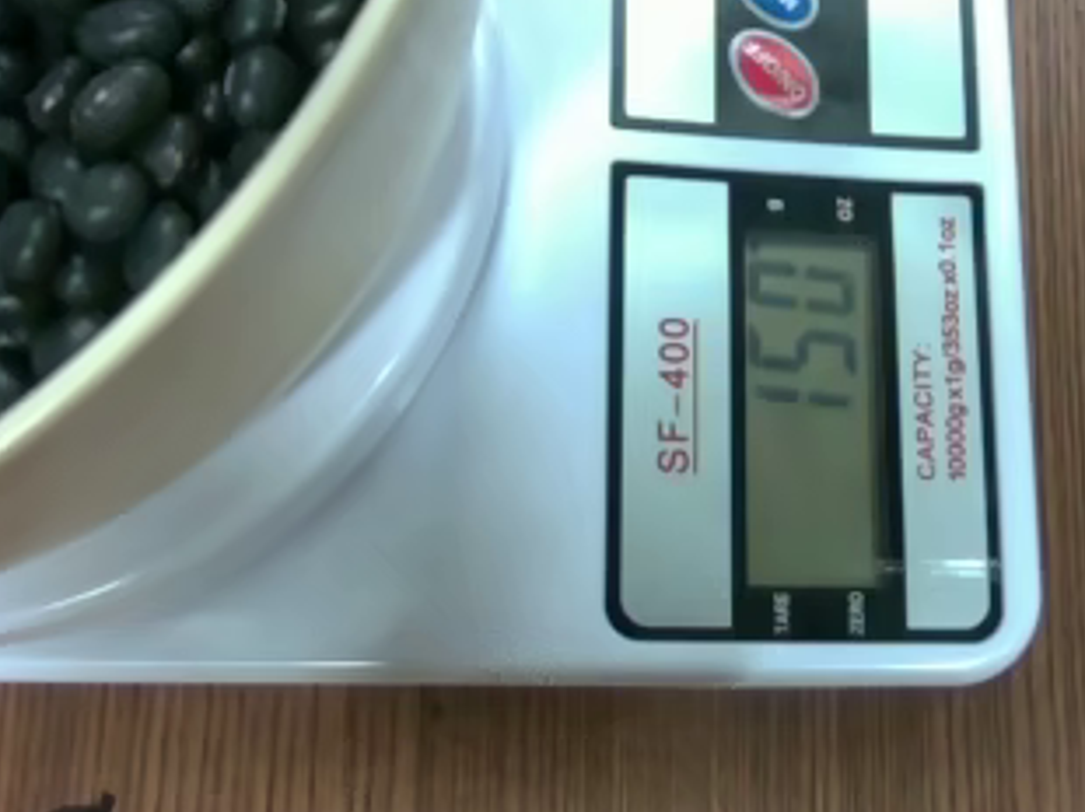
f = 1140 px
The horizontal direction the scale @ (645, 460) must move in the image to reach the white bowl @ (323, 215) is left.
In the photo, the white bowl @ (323, 215) appears, relative to the display, more to the left.
With the white bowl @ (323, 215) as reference, camera depth of the scale @ (645, 460): farther.
Along the image's vertical axis, the scale @ (645, 460) is displaced from the display in this direction: down.
With the display as reference, camera depth of the white bowl @ (323, 215): closer.
Considering only the image's vertical axis, the way the white bowl @ (323, 215) lies from the scale @ (645, 460) is up.
